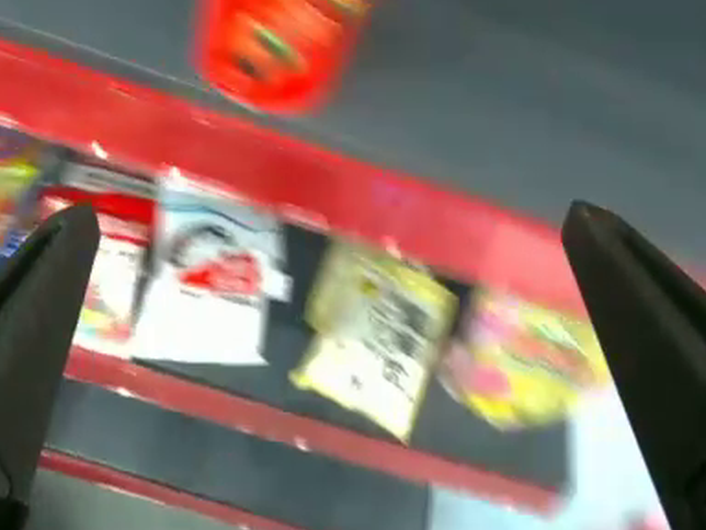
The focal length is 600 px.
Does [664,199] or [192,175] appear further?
[664,199]

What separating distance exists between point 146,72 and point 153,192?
42.8cm

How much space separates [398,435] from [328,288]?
0.180 m

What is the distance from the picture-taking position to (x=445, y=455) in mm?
687

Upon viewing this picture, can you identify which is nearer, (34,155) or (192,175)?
(192,175)

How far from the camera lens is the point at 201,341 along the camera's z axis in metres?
0.637

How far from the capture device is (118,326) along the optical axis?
2.027ft

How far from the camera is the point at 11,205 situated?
2.038ft

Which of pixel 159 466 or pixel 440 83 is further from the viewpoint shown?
pixel 159 466

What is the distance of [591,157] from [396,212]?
120 mm

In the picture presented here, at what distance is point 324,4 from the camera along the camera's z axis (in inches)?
9.02

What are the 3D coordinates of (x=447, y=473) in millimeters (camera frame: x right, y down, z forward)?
(104, 232, 697)

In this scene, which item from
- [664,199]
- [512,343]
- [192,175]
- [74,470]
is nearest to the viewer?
[192,175]

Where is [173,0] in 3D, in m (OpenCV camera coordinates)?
(-0.092, -0.137, 0.301)

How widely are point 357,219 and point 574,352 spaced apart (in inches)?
15.60

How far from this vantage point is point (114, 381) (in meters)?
0.629

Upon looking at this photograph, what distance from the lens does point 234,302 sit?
2.134 feet

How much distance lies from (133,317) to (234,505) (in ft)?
1.520

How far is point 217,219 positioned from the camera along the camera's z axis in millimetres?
666

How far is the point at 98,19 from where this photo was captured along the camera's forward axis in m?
0.278

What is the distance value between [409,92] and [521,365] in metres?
0.403

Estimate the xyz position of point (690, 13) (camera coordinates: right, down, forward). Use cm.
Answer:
(24.2, -18.2, 46.0)

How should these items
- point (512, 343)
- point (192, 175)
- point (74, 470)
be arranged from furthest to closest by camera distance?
point (74, 470), point (512, 343), point (192, 175)
